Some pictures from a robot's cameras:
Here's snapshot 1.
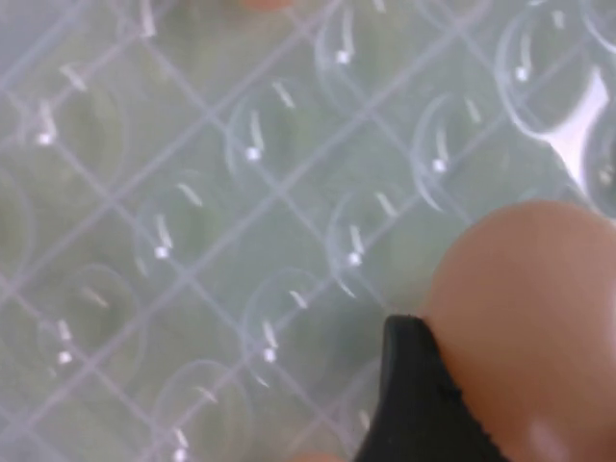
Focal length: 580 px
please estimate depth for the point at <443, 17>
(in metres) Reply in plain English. The scene depth at the point at <443, 17> is 0.233 m.
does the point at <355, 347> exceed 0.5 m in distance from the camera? Nope
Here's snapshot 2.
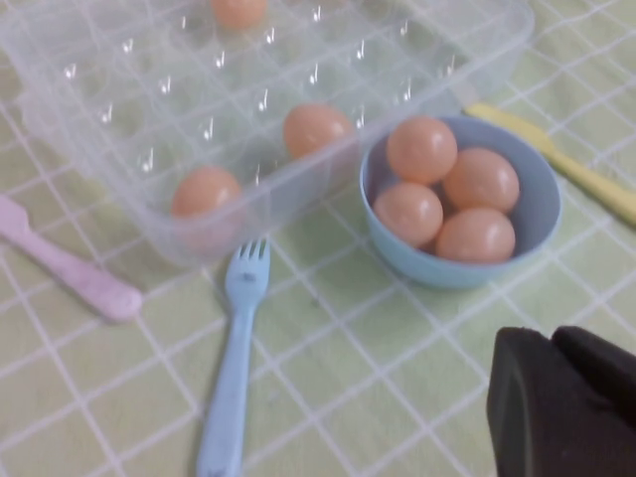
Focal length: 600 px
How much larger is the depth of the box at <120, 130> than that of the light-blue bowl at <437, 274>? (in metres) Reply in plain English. The box at <120, 130> is more remote from the camera than the light-blue bowl at <437, 274> by 0.085 m.
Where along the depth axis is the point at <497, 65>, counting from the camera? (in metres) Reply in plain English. The camera's distance to the point at <497, 65> comes out to 0.417 m.
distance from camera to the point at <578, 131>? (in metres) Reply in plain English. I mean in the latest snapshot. The camera is separated from the point at <578, 131> by 0.441 m.
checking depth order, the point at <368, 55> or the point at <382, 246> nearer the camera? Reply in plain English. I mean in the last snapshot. Comparing the point at <368, 55> with the point at <382, 246>, the nearer to the camera is the point at <382, 246>.
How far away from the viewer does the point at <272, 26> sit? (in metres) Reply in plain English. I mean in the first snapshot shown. The camera's distance to the point at <272, 26> comes out to 0.224 m.
